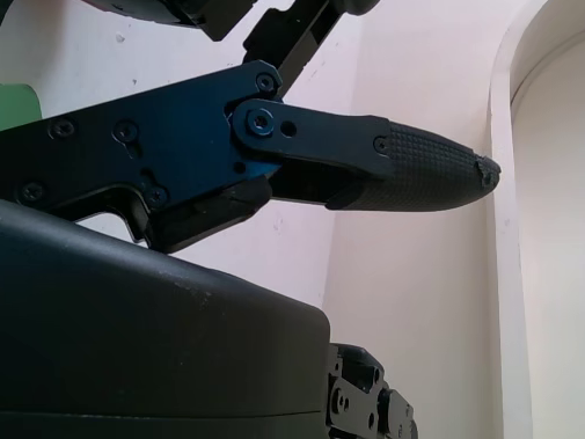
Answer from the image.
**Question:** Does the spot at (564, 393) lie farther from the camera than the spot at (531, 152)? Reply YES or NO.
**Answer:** NO

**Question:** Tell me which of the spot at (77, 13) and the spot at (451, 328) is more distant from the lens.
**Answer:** the spot at (451, 328)

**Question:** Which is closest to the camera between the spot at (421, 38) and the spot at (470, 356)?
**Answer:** the spot at (470, 356)

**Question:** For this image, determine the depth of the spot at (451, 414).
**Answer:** approx. 61.3 centimetres

